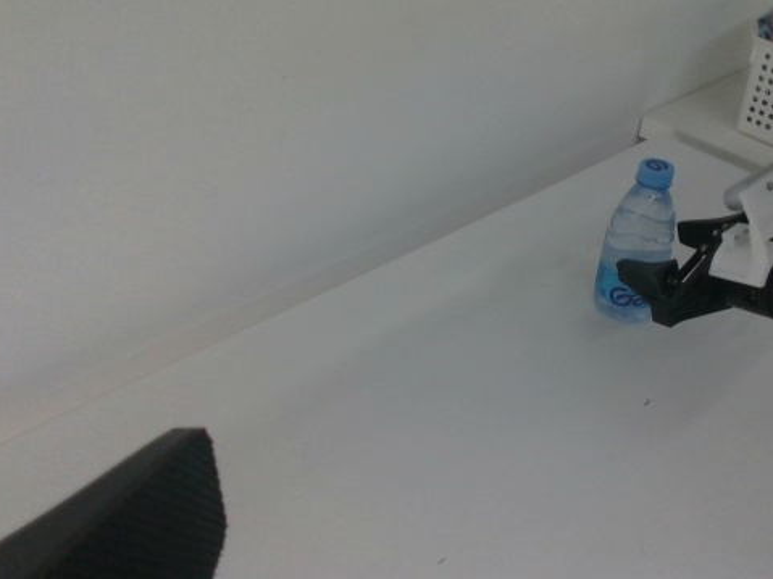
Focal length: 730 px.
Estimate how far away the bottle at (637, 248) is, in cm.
68.5
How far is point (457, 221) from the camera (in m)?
0.905
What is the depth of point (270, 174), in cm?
67.4
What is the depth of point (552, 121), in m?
0.942
